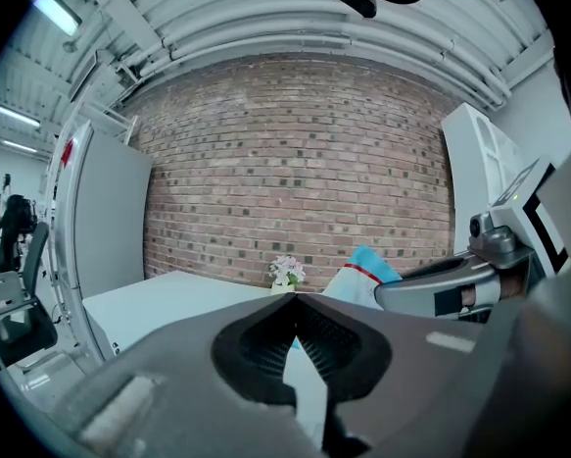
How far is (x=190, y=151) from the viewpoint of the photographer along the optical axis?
82.9 centimetres

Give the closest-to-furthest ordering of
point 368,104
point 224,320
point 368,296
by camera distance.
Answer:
point 224,320 < point 368,296 < point 368,104

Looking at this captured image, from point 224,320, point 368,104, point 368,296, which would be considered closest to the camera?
point 224,320

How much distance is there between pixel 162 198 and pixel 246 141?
2.319 ft

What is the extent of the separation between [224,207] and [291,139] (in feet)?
1.776

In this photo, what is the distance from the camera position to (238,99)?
2.588 ft

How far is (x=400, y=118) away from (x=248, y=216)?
117.5cm

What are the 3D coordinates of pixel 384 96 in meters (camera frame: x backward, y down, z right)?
(-0.679, -0.919, 0.683)

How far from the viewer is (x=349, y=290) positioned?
12.9 cm

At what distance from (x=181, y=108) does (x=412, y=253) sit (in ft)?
6.398

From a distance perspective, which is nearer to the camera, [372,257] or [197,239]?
[372,257]

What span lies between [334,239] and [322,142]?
544 millimetres

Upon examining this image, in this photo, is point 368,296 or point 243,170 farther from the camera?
point 243,170

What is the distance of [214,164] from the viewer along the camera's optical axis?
2.653 feet

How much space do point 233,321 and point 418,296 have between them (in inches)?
4.98

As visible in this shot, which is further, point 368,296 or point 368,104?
point 368,104

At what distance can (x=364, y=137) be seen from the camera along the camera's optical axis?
27.95 inches

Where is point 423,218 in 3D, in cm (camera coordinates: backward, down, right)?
(-67.9, -5.6, 82.2)

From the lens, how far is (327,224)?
746 mm

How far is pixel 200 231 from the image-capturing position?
82.5cm

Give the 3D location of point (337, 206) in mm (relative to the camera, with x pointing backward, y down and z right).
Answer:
(-739, -117, 271)

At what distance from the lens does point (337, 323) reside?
0.202ft

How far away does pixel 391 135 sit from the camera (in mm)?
689
